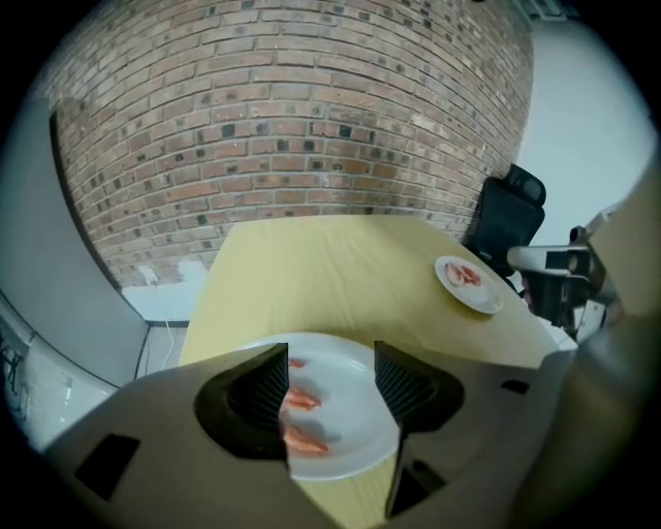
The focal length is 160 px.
(1) What is the depth value of the brick wall located at [309, 124], in inches? Round it. Say it as you would aloud.
Solution: Sixteen inches
(2) Where along the depth axis is the point at [434, 218], counting from the camera, in inches? Round it. Say it as you would aloud.
Solution: Thirty inches
(3) What's the depth to the point at [282, 260], in inches? Round it. Say it as you would aloud.
Solution: Ten inches
